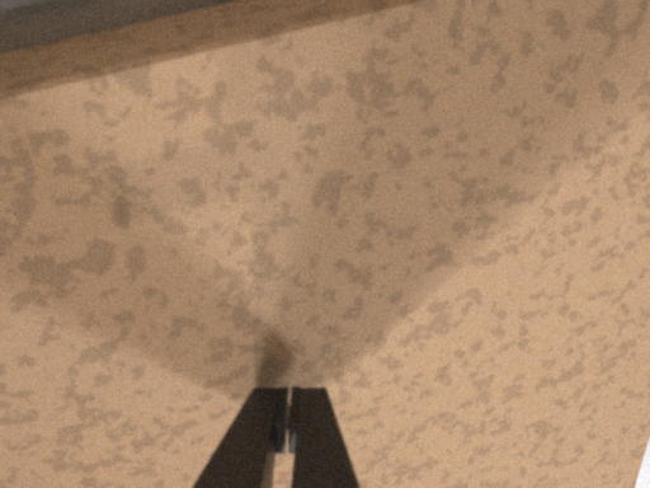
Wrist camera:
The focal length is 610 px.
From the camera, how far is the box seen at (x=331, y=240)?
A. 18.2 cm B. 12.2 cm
B. 12.2 cm
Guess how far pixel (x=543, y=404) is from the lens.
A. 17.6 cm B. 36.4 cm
A. 17.6 cm
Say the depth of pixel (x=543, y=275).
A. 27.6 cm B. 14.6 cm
B. 14.6 cm
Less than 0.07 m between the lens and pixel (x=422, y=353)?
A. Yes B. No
B. No
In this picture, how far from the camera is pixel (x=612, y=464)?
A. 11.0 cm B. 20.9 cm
B. 20.9 cm
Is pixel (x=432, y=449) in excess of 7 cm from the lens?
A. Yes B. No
A. Yes
